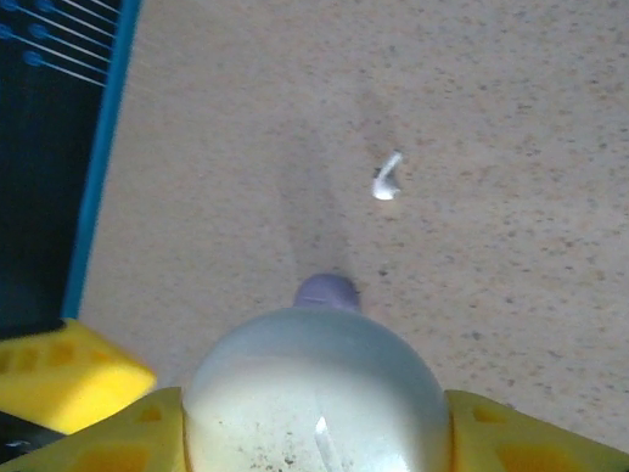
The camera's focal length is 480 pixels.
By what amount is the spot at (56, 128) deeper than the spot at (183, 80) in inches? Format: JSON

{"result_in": 5.2}

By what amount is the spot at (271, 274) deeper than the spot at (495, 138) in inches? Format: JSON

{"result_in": 4.2}

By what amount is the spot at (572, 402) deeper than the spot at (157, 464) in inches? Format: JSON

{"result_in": 6.1}

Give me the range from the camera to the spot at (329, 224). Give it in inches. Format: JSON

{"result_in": 13.5}

